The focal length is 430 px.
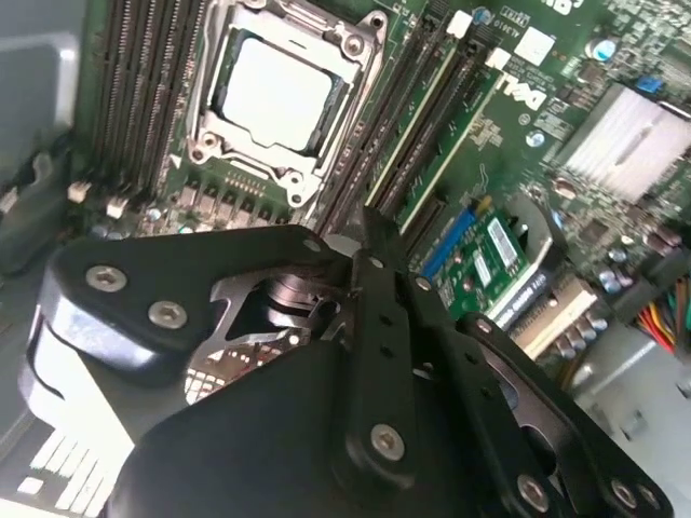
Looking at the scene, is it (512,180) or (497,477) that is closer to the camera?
(497,477)

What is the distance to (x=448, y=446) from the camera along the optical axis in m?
0.08

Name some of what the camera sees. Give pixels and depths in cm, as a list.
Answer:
- socket (282, 93): 19.7 cm

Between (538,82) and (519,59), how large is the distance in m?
0.01

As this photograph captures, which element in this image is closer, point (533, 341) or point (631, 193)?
point (631, 193)

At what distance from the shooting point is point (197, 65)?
0.20 meters

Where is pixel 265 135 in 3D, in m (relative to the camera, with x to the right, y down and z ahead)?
(-0.038, -0.059, 0.208)

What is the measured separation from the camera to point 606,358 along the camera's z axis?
0.26 metres

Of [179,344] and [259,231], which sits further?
[259,231]

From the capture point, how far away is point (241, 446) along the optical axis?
0.205 feet

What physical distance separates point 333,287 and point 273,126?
0.379 ft

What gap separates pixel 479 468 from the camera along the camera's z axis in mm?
71

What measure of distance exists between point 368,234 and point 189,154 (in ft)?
0.41

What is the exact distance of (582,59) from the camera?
0.19 metres

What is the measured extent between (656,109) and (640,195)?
0.135 feet

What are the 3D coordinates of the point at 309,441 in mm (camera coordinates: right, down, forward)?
(-5, 29, 67)

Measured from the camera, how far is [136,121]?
0.21 m

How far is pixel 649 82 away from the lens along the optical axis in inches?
7.27
